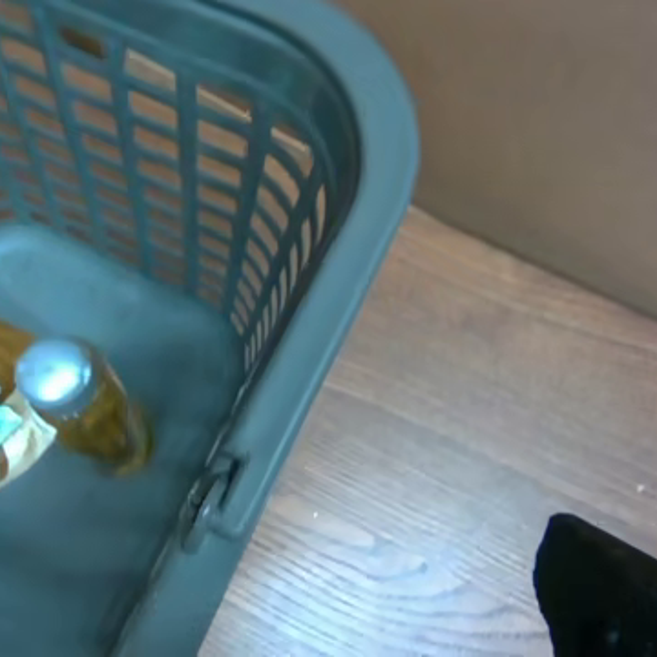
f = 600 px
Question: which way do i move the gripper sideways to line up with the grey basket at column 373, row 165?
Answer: Right

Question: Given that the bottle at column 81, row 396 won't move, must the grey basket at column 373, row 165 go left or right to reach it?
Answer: Left

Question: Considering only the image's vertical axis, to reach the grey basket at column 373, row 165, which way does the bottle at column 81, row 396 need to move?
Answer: Up

